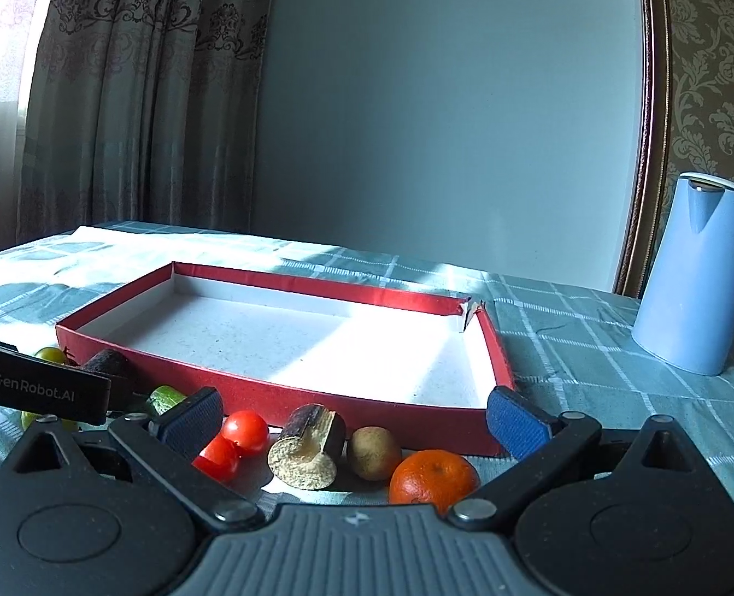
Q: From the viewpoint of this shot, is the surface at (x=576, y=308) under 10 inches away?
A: Nope
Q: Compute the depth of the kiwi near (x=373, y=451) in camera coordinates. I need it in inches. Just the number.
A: 8
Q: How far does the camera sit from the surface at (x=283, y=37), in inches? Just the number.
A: 47
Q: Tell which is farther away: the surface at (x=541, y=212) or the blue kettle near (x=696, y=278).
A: surface at (x=541, y=212)
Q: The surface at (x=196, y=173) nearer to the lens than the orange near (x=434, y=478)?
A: Nope
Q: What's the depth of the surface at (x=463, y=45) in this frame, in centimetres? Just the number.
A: 99
